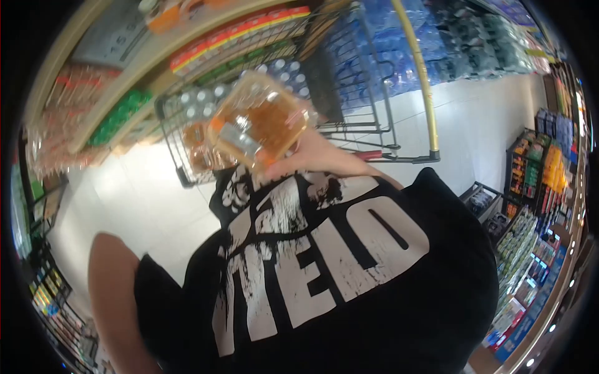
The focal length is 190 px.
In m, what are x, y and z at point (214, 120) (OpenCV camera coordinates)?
(-0.099, -0.080, 0.180)

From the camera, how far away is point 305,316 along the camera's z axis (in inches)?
6.24

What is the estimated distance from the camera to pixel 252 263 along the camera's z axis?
0.635 ft

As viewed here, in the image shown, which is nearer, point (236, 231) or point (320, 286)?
point (320, 286)

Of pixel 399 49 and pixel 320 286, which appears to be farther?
pixel 399 49

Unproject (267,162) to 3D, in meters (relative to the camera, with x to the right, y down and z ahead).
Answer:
(-0.046, -0.038, 0.220)

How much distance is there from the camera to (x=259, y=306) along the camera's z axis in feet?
0.574

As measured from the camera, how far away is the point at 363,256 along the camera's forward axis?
19.1 cm

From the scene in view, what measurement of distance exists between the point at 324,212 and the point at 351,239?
0.058 metres

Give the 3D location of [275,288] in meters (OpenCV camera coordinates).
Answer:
(-0.035, 0.103, 0.194)

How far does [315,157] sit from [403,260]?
0.534ft

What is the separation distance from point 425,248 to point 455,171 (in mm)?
2369

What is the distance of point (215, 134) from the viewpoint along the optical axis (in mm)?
187

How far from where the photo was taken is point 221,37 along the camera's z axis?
1.279 feet

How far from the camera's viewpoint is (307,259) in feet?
0.716

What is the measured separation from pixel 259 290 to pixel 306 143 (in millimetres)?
185

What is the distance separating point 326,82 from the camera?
57.6 centimetres

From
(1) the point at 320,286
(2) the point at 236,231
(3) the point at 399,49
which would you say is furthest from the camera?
(3) the point at 399,49

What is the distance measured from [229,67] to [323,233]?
78.6 cm

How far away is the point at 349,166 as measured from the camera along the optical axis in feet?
0.893

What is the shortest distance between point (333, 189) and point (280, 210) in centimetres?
8.2

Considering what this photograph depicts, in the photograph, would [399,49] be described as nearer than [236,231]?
No

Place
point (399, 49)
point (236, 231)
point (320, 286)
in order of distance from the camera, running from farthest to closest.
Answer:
point (399, 49) > point (236, 231) > point (320, 286)
